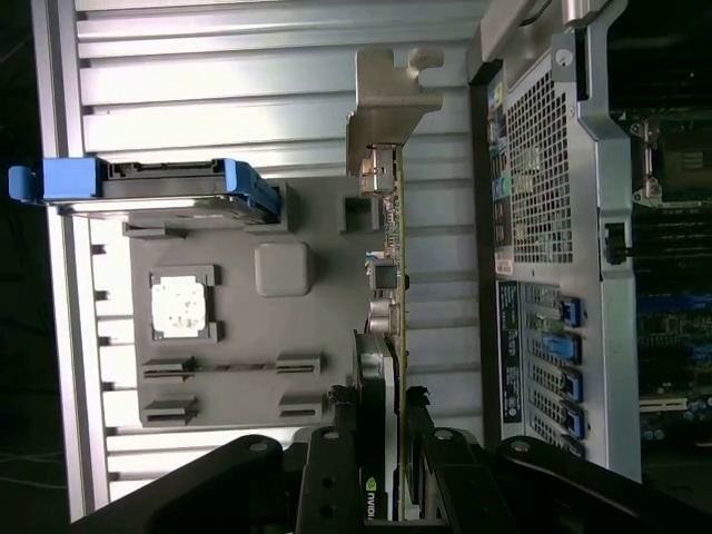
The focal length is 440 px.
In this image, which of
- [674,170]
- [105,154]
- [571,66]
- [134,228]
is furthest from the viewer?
[105,154]

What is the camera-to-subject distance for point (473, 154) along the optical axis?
0.36 m

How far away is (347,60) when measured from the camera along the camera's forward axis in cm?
37.3

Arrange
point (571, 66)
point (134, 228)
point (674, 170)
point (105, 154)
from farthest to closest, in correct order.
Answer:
point (105, 154)
point (674, 170)
point (134, 228)
point (571, 66)

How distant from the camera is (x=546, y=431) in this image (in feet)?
1.06

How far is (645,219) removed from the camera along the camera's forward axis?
35.5 cm

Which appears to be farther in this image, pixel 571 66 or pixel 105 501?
pixel 105 501

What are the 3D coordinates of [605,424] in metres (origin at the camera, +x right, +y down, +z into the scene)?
(0.123, 0.074, 0.212)

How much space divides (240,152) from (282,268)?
0.19 meters

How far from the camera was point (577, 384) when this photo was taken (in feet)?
0.76

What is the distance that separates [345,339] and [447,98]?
0.22 meters

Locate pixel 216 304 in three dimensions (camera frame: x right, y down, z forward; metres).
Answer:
(-0.117, 0.027, 0.371)

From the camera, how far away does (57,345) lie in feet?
1.25

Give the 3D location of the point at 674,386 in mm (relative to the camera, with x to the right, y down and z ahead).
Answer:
(266, 95, 360)

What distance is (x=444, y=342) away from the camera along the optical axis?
379mm

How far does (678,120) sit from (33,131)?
1518mm

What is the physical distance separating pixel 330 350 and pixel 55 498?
4.514ft

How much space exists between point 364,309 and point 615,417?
206 millimetres

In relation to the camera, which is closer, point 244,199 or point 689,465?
point 244,199

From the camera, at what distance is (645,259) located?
0.36m

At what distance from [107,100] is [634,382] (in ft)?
1.44

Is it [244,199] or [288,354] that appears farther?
[288,354]

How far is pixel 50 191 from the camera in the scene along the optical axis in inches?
8.45
